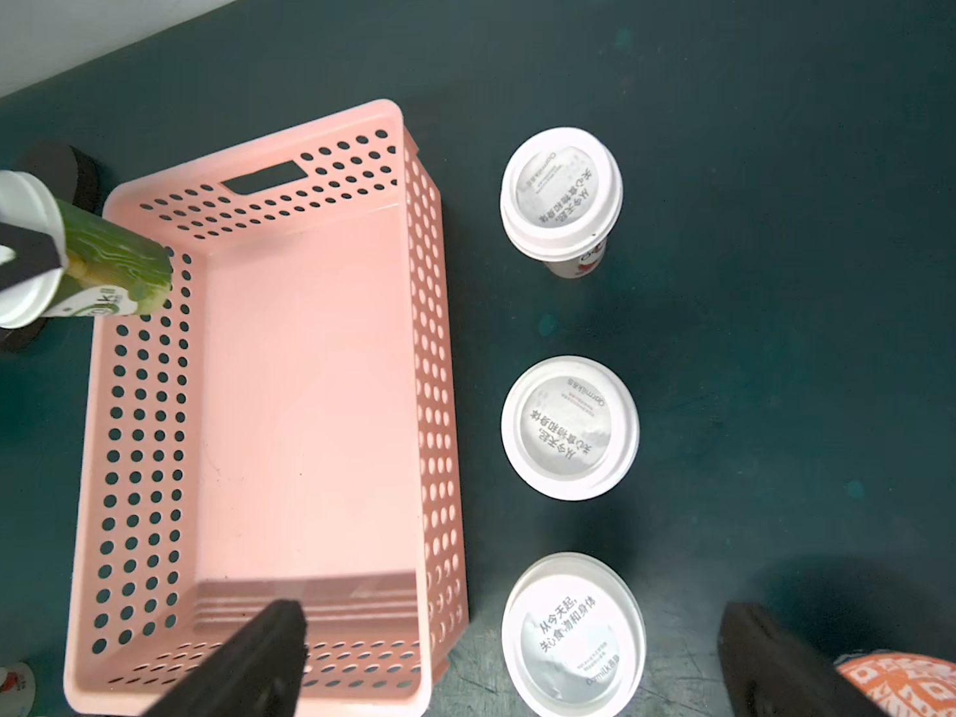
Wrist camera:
The pink basket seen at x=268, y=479: how far in front of the fingers, along the direction the hand points? Tell me briefly. -> 22.3 centimeters forward.
Whether the pink basket is to the gripper's right. Reply YES or NO. -> NO
Lateral offset direction of the white-lidded yogurt cup seen at x=562, y=193 relative to the TCP: left or right? Tell me briefly. -> For the white-lidded yogurt cup seen at x=562, y=193, it's right.
What forward distance along the gripper's pointing direction separates the fingertips from the white-lidded yogurt cup seen at x=562, y=193? Tell me briefly. -> Approximately 21.2 centimeters.
